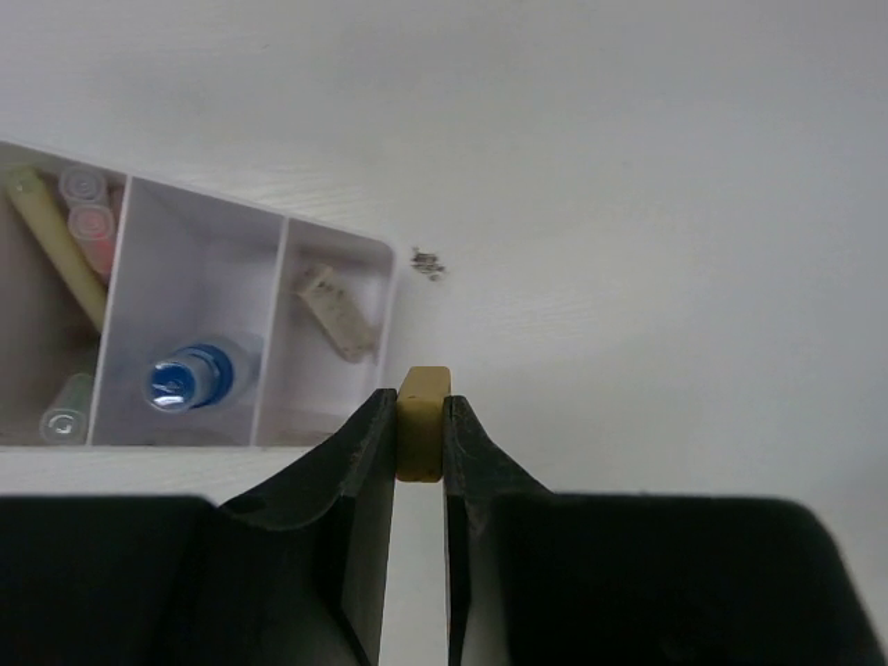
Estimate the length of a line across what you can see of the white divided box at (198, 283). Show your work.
Real span ≈ 9.3 cm
Opposite edges: (198, 192), (198, 446)
Apparent span = 446 − 192 = 254 px
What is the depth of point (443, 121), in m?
0.311
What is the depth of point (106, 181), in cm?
17.8
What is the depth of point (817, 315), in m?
0.362
